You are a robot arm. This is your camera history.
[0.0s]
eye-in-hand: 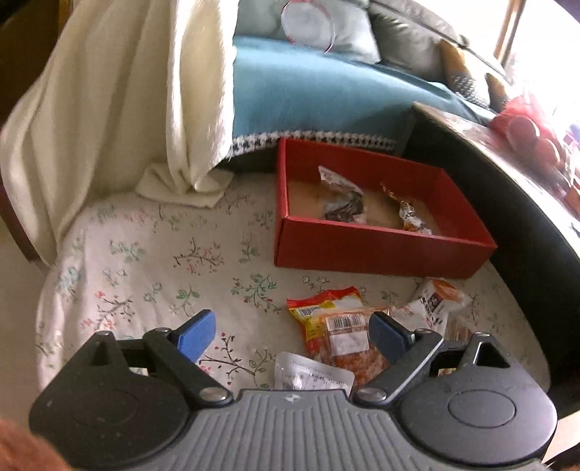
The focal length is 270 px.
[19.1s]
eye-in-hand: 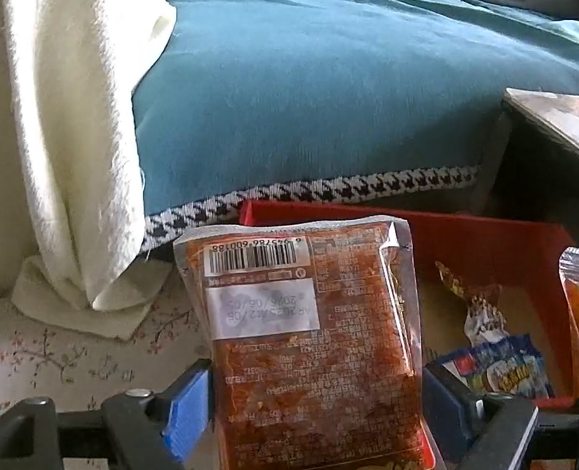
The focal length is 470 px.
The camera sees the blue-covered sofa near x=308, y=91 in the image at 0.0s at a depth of fourteen inches.
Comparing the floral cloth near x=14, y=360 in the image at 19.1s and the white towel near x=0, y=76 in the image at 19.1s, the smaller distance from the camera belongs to the white towel.
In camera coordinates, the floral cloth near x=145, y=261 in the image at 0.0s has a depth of ten inches.
